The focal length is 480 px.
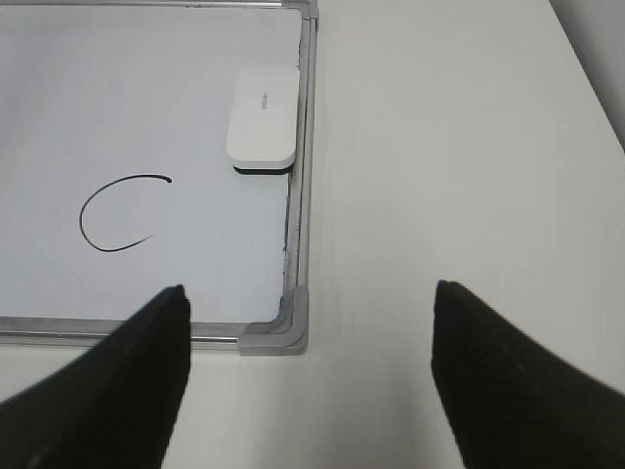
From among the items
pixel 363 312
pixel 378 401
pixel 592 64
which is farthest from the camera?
pixel 592 64

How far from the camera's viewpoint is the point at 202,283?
37.0 cm

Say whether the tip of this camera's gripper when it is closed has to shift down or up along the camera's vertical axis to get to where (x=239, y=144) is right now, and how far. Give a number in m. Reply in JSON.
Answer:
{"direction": "up", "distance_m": 0.090}

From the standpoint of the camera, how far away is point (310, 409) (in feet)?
1.067

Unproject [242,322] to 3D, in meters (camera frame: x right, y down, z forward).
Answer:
(-0.053, 0.078, 0.351)

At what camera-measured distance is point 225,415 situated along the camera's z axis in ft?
1.062

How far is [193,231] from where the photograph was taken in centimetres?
39.9

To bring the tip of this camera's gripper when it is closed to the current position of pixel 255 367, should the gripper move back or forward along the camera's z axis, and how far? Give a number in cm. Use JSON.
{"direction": "forward", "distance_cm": 22.1}

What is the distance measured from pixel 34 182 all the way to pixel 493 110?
45.2 cm

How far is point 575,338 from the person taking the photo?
35.5 centimetres

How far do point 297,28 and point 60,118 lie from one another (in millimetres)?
282

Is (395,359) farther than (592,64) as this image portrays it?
No

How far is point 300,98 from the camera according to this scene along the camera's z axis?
1.648 ft

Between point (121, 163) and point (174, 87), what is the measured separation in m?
0.114

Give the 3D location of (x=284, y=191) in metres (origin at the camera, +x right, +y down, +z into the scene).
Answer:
(-0.027, -0.022, 0.423)

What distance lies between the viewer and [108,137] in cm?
46.6

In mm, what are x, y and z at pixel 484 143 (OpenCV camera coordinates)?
(169, -73, 477)

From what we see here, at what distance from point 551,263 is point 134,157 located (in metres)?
0.377

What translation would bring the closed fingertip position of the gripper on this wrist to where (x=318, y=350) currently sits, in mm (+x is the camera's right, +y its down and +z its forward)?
(4, 72, 229)

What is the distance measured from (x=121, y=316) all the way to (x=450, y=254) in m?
0.262

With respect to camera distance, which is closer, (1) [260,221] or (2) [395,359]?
(2) [395,359]

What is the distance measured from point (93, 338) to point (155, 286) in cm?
5.5

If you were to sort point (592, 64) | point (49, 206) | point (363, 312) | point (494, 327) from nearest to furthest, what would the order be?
point (494, 327) < point (363, 312) < point (49, 206) < point (592, 64)

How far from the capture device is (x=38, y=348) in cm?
35.0

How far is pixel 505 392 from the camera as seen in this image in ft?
0.275

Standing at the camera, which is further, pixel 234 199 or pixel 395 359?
pixel 234 199

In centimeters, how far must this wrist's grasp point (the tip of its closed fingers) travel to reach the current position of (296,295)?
24.1
